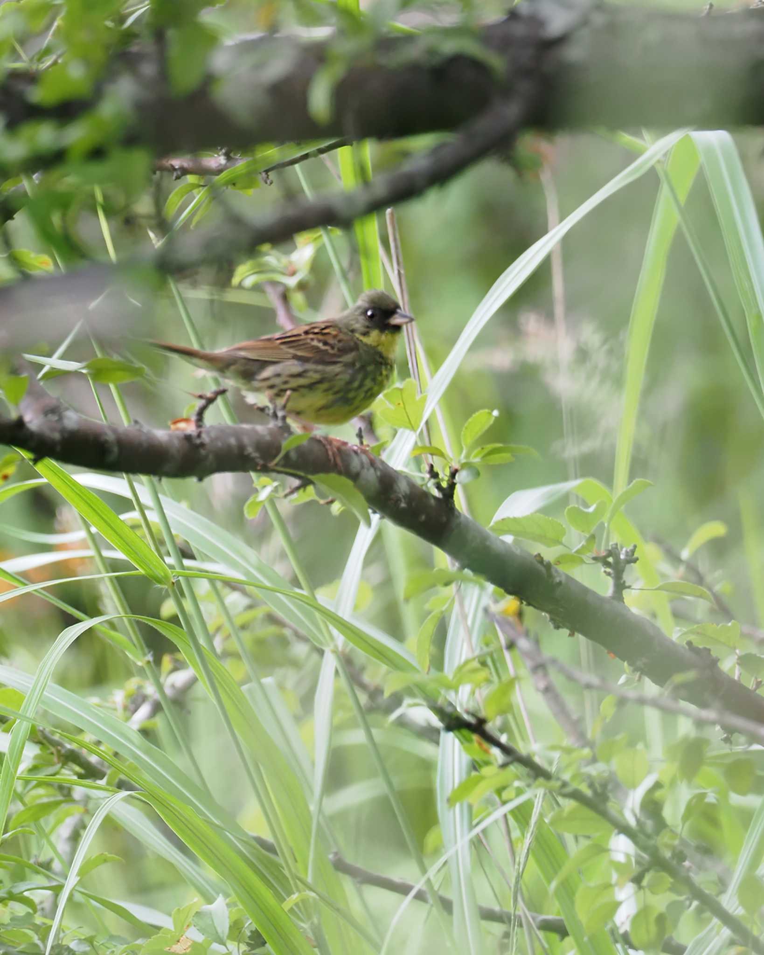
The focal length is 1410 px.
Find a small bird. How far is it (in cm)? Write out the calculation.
Pixel: (316, 361)
Edges: (156, 346), (396, 346)
Size in pixels = 396 - 156 = 240 px
Physical size ≈ 14.5 cm
Depth = focal length * physical size / size in pixels = 1410 * 14.5 / 240 = 85.2 cm
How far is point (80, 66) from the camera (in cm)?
40.1
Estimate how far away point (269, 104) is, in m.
0.417
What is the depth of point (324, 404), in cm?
83.3
